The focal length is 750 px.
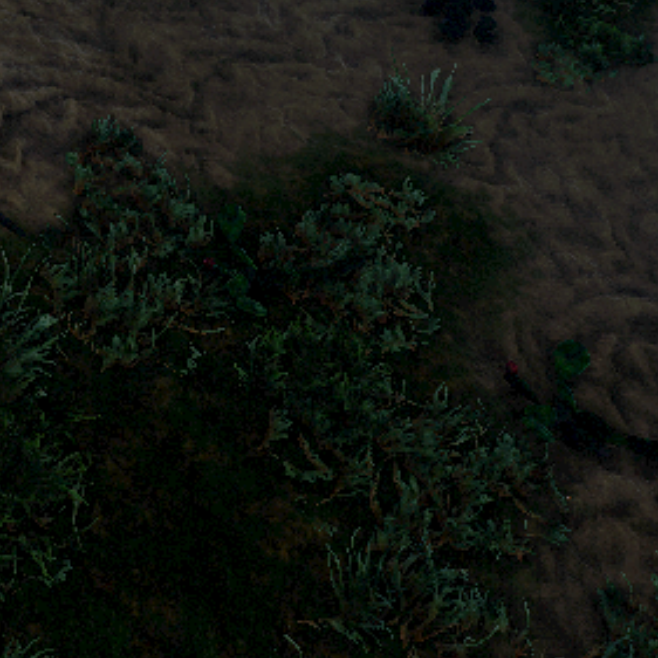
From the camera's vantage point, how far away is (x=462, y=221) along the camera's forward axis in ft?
14.4

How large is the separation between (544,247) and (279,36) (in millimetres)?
2315

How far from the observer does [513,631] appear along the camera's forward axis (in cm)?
269

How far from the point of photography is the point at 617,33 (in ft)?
20.3

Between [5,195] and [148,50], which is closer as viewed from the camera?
[5,195]

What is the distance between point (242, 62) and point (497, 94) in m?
1.90

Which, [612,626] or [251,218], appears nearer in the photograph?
[612,626]

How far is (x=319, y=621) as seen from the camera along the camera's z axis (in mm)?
2290

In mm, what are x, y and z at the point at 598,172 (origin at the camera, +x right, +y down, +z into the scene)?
(1698, -1054, 5238)

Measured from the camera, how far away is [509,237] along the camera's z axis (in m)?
4.46

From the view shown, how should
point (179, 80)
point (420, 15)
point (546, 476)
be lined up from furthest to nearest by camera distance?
point (420, 15)
point (179, 80)
point (546, 476)

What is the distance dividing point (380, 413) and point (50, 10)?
3196 mm

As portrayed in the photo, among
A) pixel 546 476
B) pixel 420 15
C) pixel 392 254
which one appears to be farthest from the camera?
pixel 420 15

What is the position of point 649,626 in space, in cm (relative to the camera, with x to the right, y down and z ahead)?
(110, 104, 304)

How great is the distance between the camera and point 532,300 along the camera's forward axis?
164 inches

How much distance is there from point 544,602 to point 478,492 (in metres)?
0.41

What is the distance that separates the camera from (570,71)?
5878 mm

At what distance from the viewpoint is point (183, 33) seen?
4.72m

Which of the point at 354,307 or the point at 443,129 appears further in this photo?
the point at 443,129

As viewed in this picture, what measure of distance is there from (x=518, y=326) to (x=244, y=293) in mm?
1552

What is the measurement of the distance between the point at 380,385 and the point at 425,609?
909mm

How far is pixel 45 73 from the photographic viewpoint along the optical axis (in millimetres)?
3663

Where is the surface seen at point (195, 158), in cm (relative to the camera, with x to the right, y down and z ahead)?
(-71, -90, 379)
